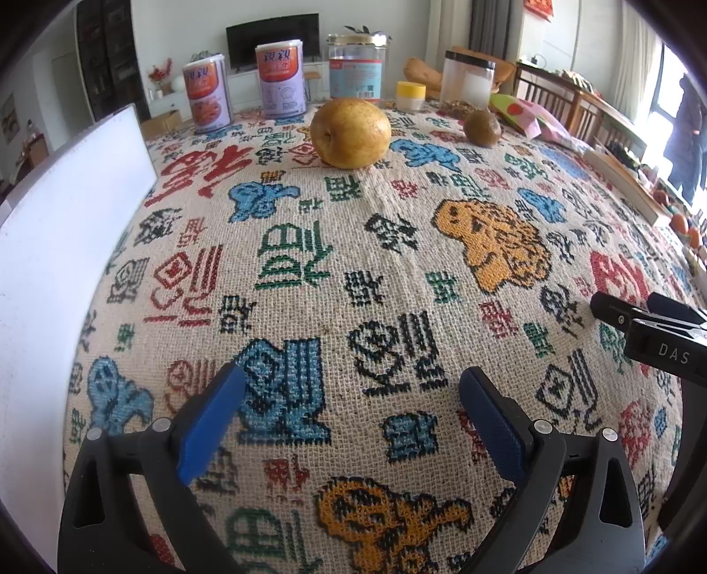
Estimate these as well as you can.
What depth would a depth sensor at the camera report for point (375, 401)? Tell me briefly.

That's 108 millimeters.

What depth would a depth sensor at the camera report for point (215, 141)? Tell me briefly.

That's 283 millimeters.

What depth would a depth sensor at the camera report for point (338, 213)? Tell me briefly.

That's 183 millimeters.

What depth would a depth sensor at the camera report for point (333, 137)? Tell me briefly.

That's 186 millimeters.

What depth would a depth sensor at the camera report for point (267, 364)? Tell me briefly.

That's 117 millimeters.

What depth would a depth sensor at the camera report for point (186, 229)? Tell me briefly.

That's 177 millimeters.

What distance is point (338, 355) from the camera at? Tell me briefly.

Its depth is about 121 millimeters.

